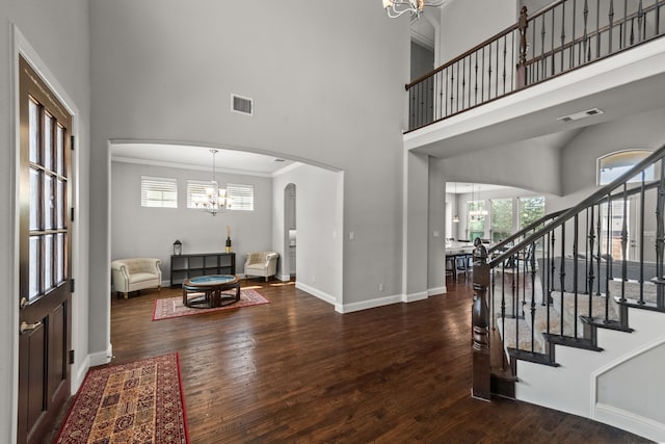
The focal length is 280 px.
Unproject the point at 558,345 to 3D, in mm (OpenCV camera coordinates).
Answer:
(1772, 969, 2215)

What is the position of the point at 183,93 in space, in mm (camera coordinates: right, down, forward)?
(-1795, -1551, 3400)

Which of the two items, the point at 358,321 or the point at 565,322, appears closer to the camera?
the point at 565,322

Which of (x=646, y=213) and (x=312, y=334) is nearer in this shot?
(x=312, y=334)

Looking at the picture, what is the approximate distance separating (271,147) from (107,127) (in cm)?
183

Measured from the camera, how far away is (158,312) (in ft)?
15.6

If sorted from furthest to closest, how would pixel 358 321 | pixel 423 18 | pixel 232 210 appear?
pixel 232 210 > pixel 423 18 > pixel 358 321

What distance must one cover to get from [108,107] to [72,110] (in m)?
0.70

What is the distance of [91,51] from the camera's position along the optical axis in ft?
9.70

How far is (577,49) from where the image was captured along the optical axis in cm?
572

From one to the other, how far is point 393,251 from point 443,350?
2.22 metres

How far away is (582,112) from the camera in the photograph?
354 cm

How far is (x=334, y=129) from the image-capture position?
15.2ft

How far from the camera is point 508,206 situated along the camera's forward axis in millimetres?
10914

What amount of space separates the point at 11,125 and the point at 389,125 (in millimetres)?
4817

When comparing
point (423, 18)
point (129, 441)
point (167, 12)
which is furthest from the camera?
point (423, 18)

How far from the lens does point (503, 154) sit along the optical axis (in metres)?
7.36

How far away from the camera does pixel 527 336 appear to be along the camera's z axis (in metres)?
2.88

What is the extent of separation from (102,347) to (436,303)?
4967 millimetres

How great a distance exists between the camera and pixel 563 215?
7.13 ft

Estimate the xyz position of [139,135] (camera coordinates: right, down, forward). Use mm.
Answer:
(-2167, -970, 3176)

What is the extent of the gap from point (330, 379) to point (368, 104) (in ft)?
14.1
